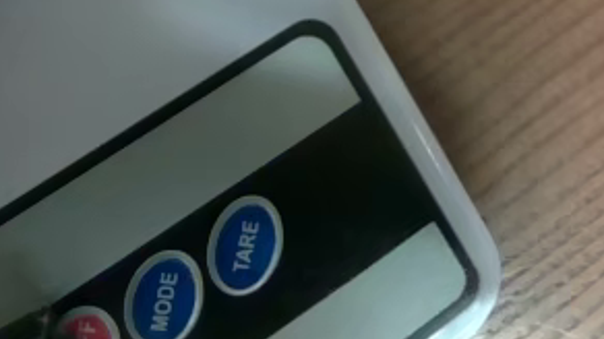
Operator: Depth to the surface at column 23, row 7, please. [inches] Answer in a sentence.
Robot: The camera is separated from the surface at column 23, row 7 by 3.6in.
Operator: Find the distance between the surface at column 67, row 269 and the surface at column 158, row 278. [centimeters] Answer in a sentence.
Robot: The distance of the surface at column 67, row 269 from the surface at column 158, row 278 is about 1.2cm.
